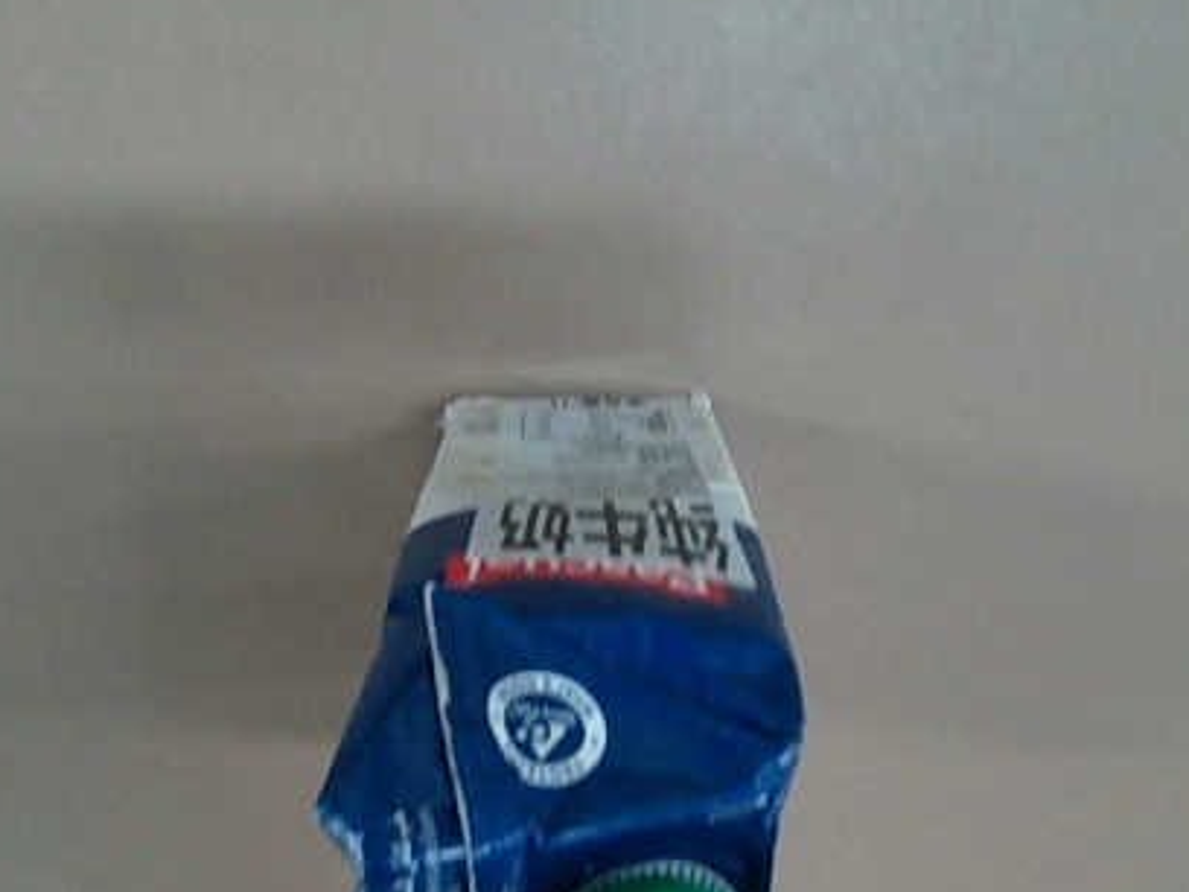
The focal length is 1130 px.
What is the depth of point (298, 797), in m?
0.369
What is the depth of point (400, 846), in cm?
14.1
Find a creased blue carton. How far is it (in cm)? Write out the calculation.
Location: (578, 846)
Edge pixels: (324, 787), (790, 779)
Size in the image = sqrt((790 - 324)**2 + (787 - 779)**2) = 466 px
Real size ~ 6.1 cm
Depth = focal length * real size / size in the image = 1130 * 6.1 / 466 = 14.8 cm
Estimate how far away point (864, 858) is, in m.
0.378
